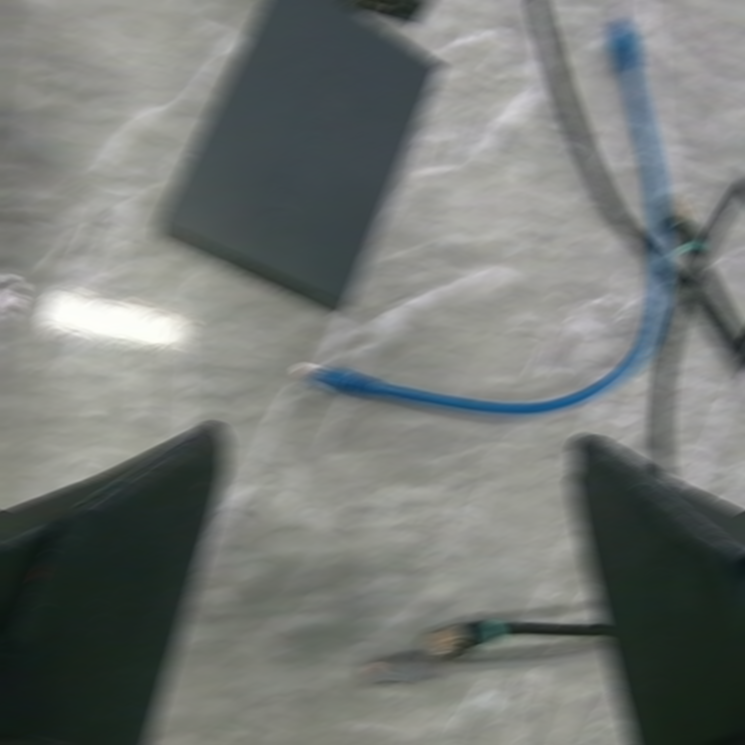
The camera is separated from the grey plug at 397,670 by 342 mm.
